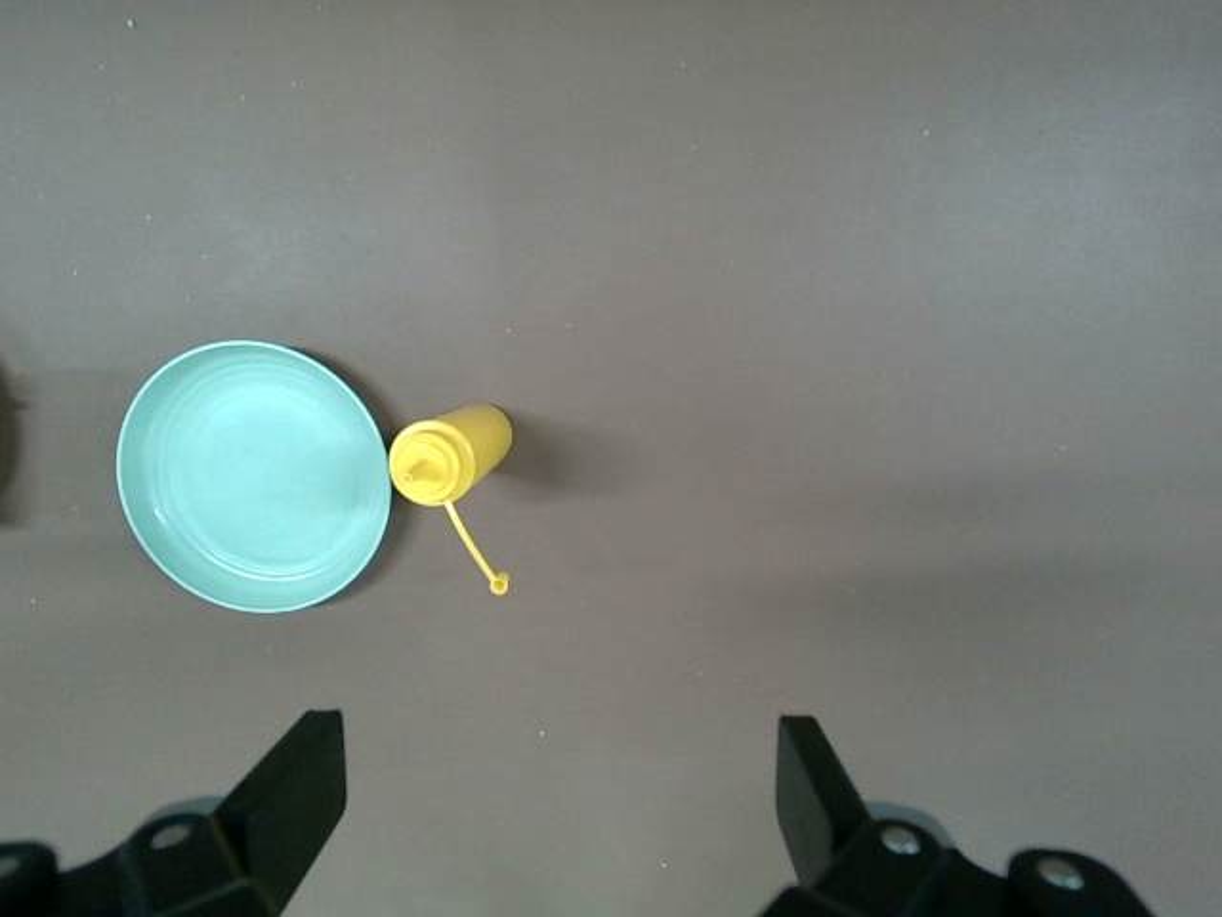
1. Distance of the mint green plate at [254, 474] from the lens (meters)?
The camera is 0.544 meters from the mint green plate at [254, 474].
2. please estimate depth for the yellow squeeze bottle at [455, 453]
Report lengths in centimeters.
Around 39.0 centimeters.
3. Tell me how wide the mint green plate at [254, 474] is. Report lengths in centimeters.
I'd put it at 20.1 centimeters.
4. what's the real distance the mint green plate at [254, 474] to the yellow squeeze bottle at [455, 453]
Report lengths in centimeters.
About 23.9 centimeters, straight-line.
